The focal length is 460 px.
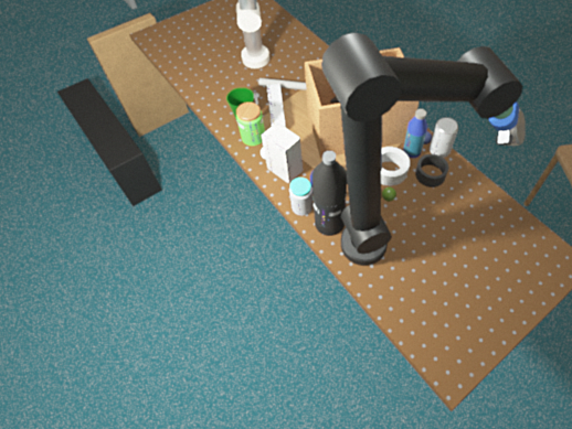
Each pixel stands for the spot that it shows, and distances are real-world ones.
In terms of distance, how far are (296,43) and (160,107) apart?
122.7 cm

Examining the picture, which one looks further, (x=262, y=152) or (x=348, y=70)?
(x=262, y=152)

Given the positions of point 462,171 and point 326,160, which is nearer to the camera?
point 326,160

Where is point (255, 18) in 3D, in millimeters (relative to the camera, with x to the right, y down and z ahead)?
(-100, -654, 1522)

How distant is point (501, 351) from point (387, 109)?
723mm

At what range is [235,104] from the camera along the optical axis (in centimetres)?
156.2

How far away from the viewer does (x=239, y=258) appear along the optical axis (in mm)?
2333

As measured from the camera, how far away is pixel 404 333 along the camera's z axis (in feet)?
3.78

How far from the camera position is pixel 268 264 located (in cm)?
230.3

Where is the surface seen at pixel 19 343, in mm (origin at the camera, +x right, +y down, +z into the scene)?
(-1151, 556, 2217)

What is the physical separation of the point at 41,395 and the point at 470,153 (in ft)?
7.78

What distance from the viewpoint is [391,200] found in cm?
133.0

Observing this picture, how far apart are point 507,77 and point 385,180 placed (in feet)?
1.90

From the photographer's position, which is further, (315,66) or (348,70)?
(315,66)

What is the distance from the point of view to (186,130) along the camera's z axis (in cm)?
279.7

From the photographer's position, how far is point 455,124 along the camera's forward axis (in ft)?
4.37

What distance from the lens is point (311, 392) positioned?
6.506 ft

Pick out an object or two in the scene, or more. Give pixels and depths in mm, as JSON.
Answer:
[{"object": "jar", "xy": [302, 196], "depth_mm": 1272}, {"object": "can", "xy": [444, 137], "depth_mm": 1334}, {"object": "box", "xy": [275, 105], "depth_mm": 1534}]
